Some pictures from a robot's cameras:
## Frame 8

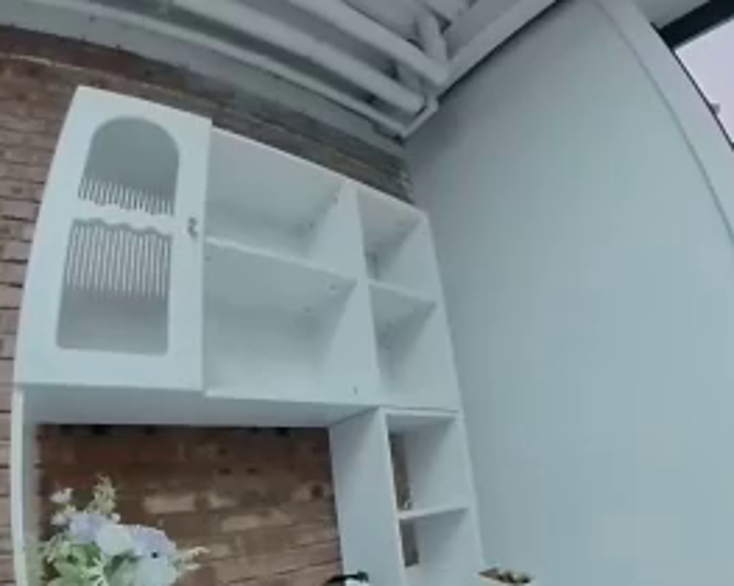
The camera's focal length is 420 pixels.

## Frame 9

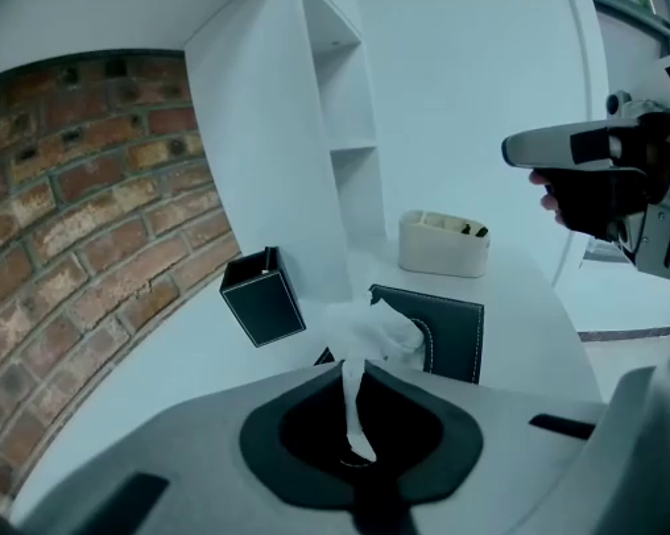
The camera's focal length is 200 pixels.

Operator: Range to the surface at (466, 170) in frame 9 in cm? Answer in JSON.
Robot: {"answer_cm": 46}
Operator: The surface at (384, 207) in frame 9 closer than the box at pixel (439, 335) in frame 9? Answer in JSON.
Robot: {"answer": false}
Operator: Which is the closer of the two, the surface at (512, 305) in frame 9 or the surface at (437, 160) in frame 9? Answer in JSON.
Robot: {"answer": "surface at (512, 305) in frame 9"}
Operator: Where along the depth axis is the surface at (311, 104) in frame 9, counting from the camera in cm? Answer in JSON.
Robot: {"answer_cm": 18}
